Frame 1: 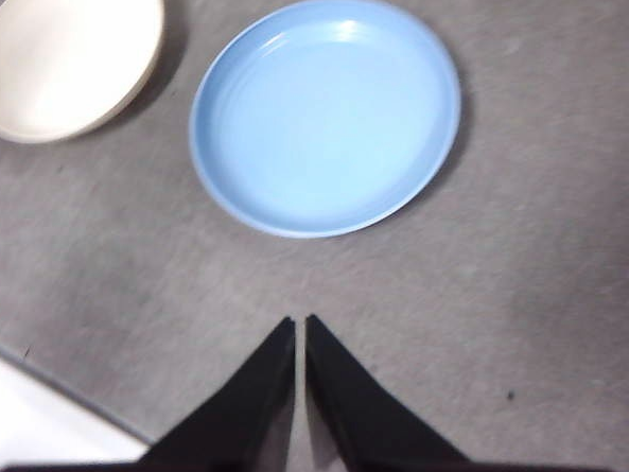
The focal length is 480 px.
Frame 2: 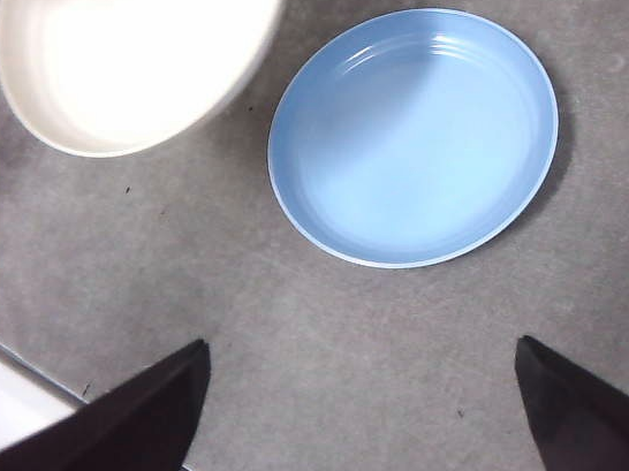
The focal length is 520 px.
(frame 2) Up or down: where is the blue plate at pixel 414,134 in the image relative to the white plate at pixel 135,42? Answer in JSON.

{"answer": "down"}

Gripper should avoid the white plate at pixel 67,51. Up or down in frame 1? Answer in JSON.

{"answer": "down"}

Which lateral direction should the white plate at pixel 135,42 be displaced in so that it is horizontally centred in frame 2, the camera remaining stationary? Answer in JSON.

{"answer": "right"}

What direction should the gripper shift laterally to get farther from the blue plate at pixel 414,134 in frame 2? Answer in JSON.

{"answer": "left"}

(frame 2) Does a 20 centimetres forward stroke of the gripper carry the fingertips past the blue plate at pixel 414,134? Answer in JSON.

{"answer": false}

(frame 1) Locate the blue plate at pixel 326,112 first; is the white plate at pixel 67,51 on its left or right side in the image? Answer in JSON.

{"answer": "left"}

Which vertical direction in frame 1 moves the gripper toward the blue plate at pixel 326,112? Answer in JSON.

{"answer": "up"}

